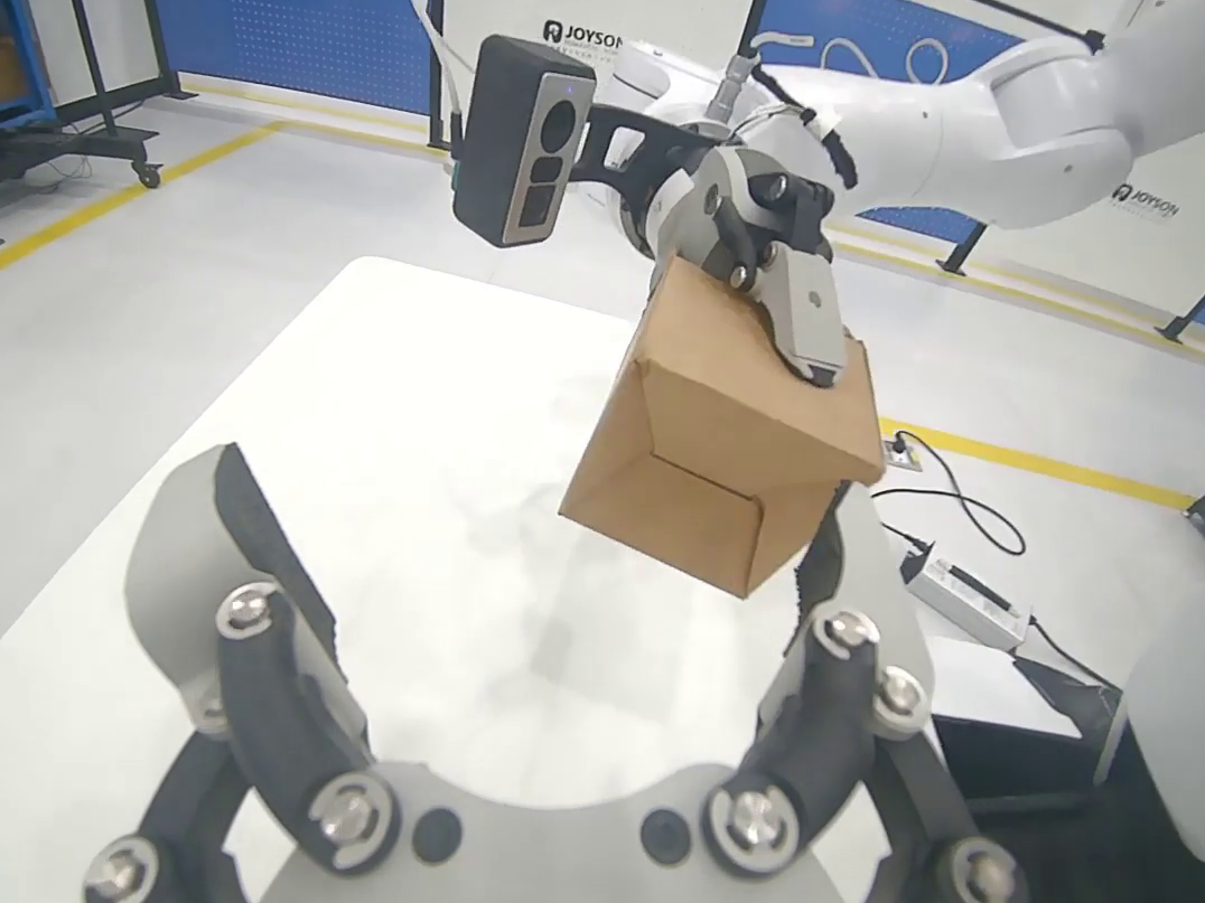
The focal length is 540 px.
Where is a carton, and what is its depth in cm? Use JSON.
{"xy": [727, 441], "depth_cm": 16.3}
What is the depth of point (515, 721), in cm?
31.8
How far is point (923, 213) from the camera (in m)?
2.80
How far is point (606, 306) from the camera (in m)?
1.96
